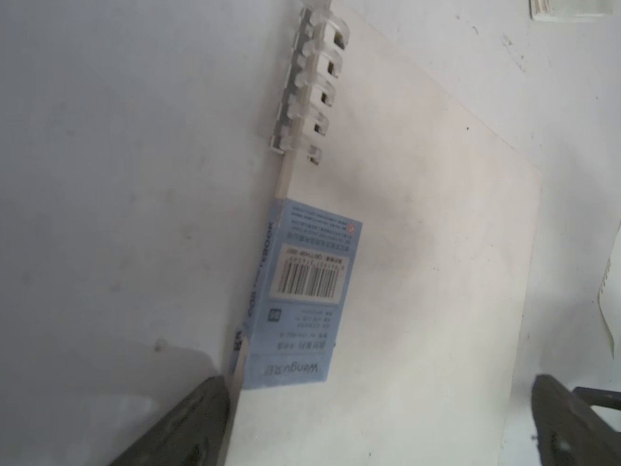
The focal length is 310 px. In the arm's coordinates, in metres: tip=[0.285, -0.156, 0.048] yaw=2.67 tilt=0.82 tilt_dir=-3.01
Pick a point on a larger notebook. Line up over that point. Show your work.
Larger notebook: at (377, 340)
Spot straight below the gripper: (315, 349)
Gap right in the image ~ 0.031 m
Gap up in the image ~ -0.006 m (measured parallel to the ground, though from here the point appears above the landing spot)
Image right, in the arm's axes = (cos(yaw), sin(yaw)) = (cos(2.67), sin(2.67)) = (-0.891, 0.454)
Image up, in the arm's axes = (-sin(yaw), cos(yaw)) = (-0.454, -0.891)
Move = gap right * image right + gap up * image up = 0.031 * (-0.891, 0.454) + (-0.006) * (-0.454, -0.891) = (-0.025, 0.019) m
Goal = tip + move = (0.285, -0.156) + (-0.025, 0.019) = (0.260, -0.137) m
Distance to move = sqrt((-0.025)**2 + 0.019**2) = 0.031 m
Lined up before the move (within 0.02 m)? 0.031 >= 0.02, so no
